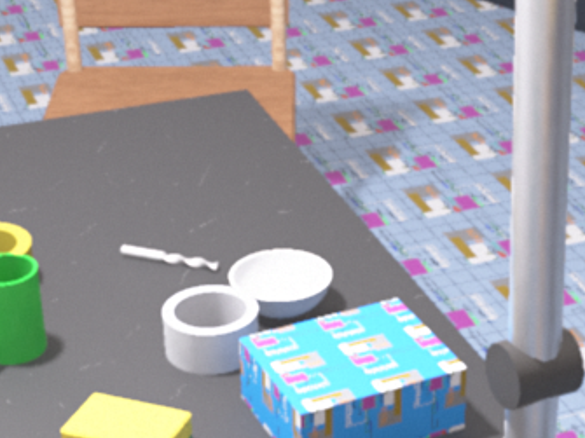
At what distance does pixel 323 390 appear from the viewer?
4.751ft

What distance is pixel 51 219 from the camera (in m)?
1.915

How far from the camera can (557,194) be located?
1189 mm

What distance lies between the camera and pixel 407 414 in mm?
1469

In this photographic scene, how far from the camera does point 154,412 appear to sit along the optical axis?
1.495 meters

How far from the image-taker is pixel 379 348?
4.951 feet

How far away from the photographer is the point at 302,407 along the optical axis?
4.672 ft

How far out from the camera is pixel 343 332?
5.040ft

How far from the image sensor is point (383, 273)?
1.781 m
